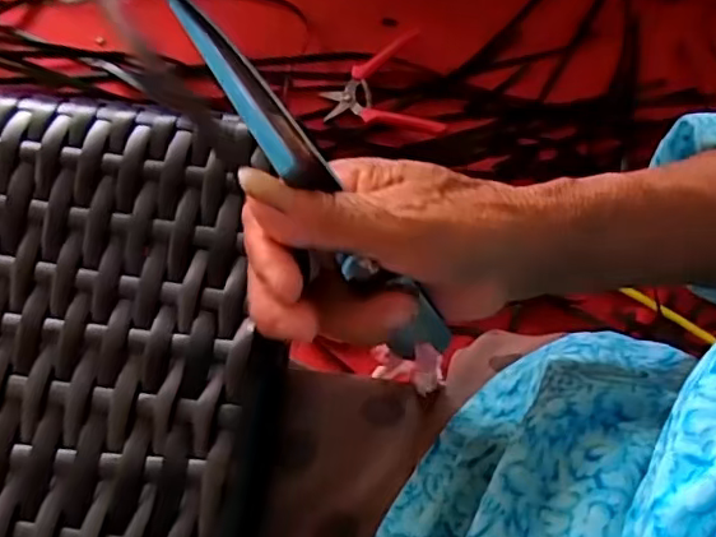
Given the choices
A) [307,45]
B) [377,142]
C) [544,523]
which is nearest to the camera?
[544,523]

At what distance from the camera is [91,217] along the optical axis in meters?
0.309

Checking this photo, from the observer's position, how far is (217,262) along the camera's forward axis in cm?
30.1

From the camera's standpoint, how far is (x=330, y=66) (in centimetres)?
82.5

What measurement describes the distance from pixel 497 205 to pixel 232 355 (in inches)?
4.73

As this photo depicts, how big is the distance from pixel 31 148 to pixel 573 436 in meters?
0.261

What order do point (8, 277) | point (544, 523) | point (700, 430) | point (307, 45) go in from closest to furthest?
point (700, 430), point (544, 523), point (8, 277), point (307, 45)

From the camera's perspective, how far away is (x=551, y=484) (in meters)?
0.280

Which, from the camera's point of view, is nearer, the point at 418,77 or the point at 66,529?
the point at 66,529

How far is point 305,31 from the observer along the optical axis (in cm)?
85.0

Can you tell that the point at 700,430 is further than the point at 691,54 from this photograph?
No

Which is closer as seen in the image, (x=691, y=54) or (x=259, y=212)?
(x=259, y=212)

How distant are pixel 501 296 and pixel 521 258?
0.067 ft

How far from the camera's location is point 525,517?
0.889 ft

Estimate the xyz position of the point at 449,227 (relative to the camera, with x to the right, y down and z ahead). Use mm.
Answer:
(32, -14, 246)

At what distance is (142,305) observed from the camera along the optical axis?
0.979 feet

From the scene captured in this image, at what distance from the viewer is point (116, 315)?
29.7cm

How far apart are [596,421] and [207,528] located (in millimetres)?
161

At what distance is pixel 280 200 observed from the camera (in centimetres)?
24.0

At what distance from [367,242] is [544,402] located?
11.2 cm

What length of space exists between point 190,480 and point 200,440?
1.5cm

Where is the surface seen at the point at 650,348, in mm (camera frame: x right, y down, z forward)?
(150, 41, 352)

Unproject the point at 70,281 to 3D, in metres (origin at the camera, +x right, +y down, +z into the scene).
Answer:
(-0.117, 0.005, 0.304)
